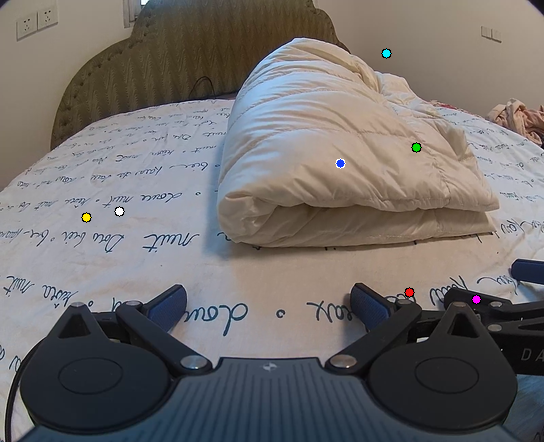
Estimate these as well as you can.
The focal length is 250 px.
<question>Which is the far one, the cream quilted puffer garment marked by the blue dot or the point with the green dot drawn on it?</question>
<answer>point with the green dot drawn on it</answer>
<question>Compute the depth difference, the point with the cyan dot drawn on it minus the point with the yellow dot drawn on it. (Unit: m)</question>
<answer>1.363</answer>
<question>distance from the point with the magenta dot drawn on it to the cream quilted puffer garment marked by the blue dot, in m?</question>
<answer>0.119</answer>
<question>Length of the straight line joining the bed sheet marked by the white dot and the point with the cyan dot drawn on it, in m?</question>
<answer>2.252</answer>
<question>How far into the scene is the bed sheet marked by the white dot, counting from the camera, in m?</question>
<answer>0.226</answer>
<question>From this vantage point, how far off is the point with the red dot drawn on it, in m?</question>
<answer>0.149</answer>
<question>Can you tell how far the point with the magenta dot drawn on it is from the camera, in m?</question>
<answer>0.105</answer>
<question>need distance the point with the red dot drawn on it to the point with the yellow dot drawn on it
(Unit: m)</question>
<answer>0.297</answer>
